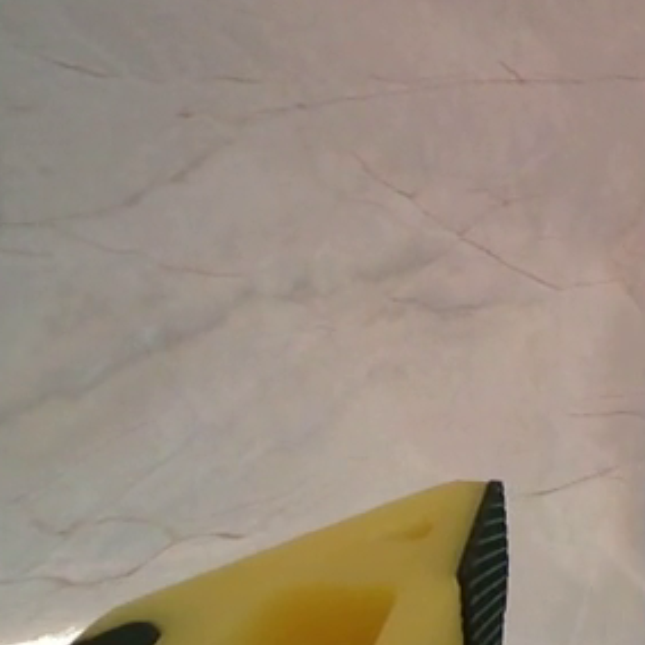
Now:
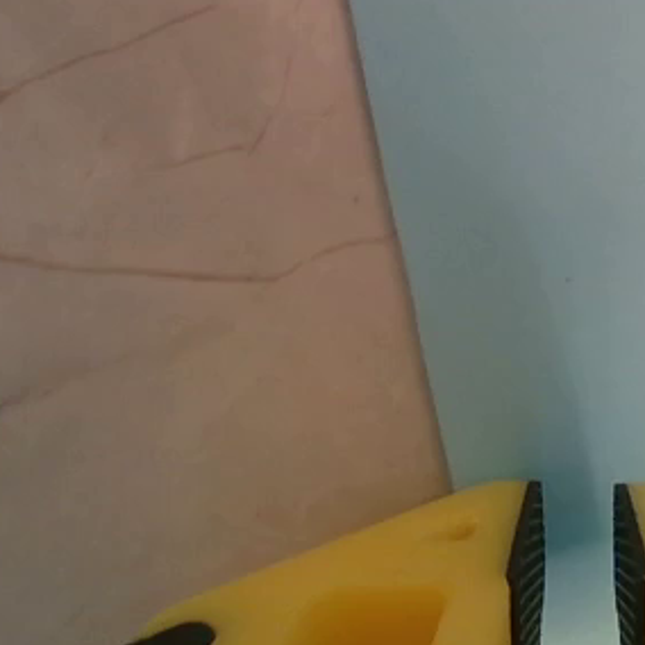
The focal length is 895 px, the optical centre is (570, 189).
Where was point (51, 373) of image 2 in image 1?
[492, 299]
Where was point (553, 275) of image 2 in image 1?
[641, 317]
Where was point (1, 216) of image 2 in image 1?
[496, 241]
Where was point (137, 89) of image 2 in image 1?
[539, 211]
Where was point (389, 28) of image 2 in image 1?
[608, 210]
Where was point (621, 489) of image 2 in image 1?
on the gripper
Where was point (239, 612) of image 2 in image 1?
on the gripper
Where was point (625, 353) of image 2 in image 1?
out of view
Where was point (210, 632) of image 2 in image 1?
on the gripper
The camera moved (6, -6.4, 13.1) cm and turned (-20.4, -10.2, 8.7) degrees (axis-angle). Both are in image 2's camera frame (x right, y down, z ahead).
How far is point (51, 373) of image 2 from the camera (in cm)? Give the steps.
In image 1: (492, 299)
Lens distortion: too large to triangulate
Depth ≈ 7.2 cm
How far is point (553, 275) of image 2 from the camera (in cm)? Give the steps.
In image 1: (641, 317)
Lens distortion: small
Without the rotation = (641, 317) rotated by (20.4, 10.2, -8.7) degrees = (803, -32)
Disparity in y = -32 - 275 = -307 px
Pixels from centre = -32 - 189 = -221 px
Depth = (focal length × move down - pixels from centre × move ahead) / disparity = (895 × (-6.4) - (-221) × 13.1) / (-307) = (-5728 - (-2895.1)) / (-307) = -2832.9 / (-307) = 9.2 cm
